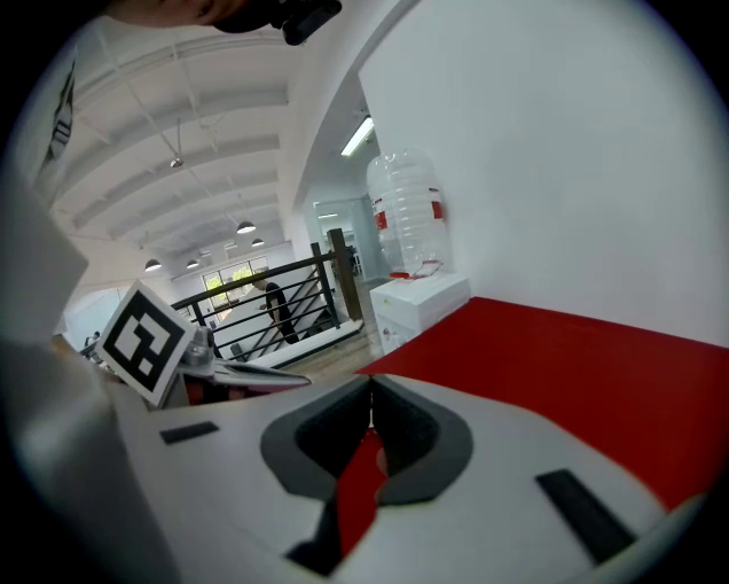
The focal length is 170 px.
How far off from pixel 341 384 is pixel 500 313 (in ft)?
1.84

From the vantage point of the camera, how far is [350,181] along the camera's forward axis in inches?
173.39

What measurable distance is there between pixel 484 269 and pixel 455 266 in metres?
0.12

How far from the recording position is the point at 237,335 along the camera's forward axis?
2000mm

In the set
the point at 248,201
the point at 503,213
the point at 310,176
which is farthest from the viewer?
the point at 248,201

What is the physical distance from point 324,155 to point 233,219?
4.65m

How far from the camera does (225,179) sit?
3315mm

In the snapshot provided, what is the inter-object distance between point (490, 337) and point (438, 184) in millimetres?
563

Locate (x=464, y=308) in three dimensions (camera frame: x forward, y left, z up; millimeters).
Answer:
(546, -348, -57)

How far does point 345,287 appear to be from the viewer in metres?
2.16

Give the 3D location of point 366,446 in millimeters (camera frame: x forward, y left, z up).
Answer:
(215, -2, -241)

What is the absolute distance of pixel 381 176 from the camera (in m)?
0.50

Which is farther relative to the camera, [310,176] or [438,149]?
[310,176]

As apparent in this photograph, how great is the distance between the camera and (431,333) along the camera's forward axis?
469mm

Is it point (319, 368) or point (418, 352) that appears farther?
point (319, 368)

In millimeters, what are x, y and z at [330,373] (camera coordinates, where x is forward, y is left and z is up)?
(1562, 328, -788)

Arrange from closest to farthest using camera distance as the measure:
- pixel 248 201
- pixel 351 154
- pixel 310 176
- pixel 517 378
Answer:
pixel 517 378, pixel 310 176, pixel 351 154, pixel 248 201

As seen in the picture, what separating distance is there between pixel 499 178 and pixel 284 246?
216.86 inches

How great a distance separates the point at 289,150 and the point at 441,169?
10.138 feet

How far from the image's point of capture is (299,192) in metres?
2.63

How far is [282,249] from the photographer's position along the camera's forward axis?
4.94 m

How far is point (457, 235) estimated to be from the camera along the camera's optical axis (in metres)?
0.58

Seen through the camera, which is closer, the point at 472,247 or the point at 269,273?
the point at 472,247
